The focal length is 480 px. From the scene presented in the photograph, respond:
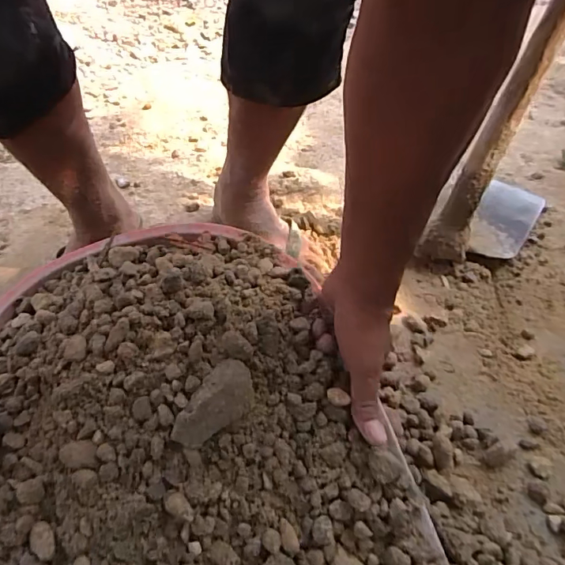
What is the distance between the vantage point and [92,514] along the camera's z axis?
0.382 m

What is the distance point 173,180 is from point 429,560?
0.656 m

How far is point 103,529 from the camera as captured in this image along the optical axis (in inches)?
15.04

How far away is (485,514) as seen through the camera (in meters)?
0.488

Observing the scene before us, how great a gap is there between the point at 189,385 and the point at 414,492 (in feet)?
0.662

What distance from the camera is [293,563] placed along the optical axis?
409mm

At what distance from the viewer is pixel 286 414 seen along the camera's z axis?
0.439m

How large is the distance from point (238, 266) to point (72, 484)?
25.3 centimetres

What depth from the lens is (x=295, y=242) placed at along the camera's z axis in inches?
27.24

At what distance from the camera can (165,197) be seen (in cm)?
79.9

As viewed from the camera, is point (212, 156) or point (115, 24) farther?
point (115, 24)

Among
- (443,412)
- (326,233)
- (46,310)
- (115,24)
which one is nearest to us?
(46,310)

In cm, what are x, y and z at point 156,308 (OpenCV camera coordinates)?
(-12.5, 2.3, 46.0)

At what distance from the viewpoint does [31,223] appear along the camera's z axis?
2.426ft

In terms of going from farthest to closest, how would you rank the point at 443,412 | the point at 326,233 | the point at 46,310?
the point at 326,233 → the point at 443,412 → the point at 46,310

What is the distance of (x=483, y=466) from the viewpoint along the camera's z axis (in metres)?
0.532

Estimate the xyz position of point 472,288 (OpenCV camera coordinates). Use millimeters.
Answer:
(253, 3, 703)

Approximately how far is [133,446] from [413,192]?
0.990 ft

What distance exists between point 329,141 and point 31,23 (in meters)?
0.634

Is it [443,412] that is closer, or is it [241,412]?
[241,412]

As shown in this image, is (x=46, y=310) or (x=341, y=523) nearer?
(x=341, y=523)

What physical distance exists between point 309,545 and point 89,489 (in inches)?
7.15

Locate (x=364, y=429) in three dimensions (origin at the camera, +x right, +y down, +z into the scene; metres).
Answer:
(0.065, 0.120, 0.435)
